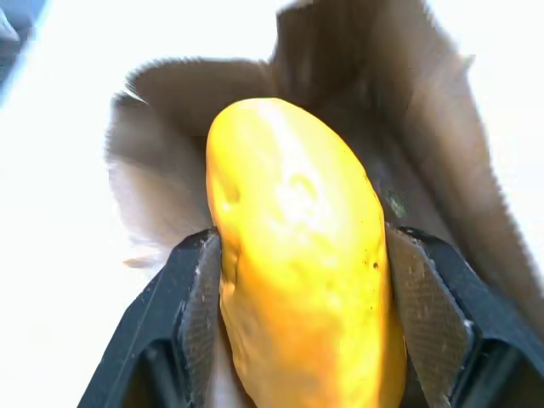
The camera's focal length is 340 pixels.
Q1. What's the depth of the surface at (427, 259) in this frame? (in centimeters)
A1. The camera is 7.1 centimeters from the surface at (427, 259).

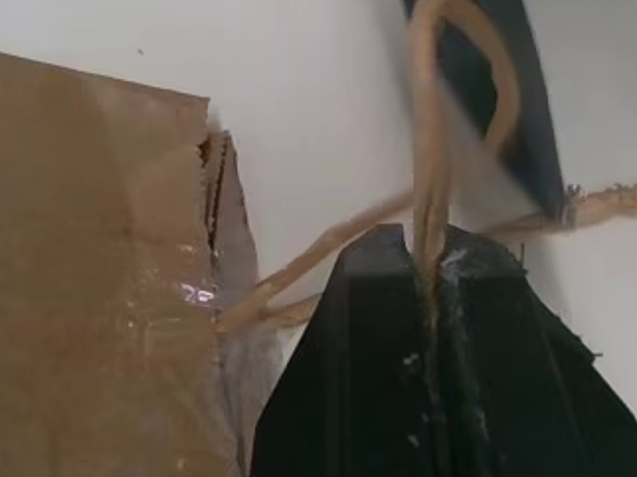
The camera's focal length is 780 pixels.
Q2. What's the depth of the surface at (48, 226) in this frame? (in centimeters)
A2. The camera is 14.7 centimeters from the surface at (48, 226).

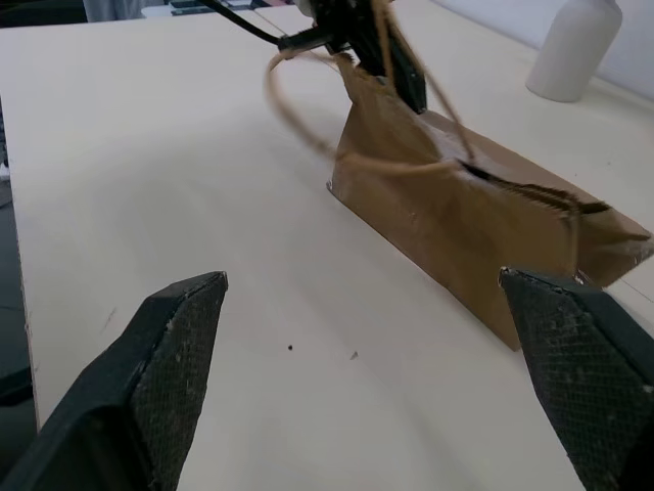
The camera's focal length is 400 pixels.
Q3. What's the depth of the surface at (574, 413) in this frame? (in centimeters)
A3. The camera is 7.2 centimeters from the surface at (574, 413).

